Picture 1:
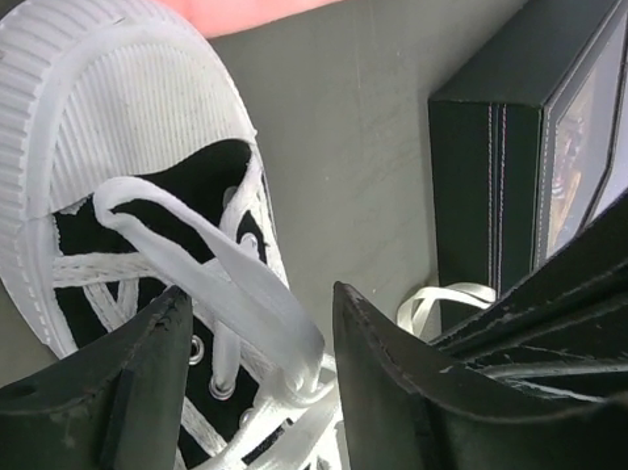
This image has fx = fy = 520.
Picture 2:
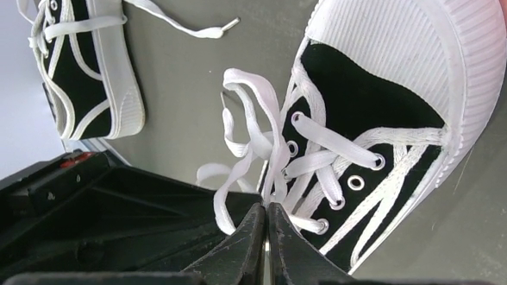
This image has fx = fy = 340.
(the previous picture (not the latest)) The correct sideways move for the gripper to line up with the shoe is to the left.
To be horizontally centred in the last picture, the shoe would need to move right.
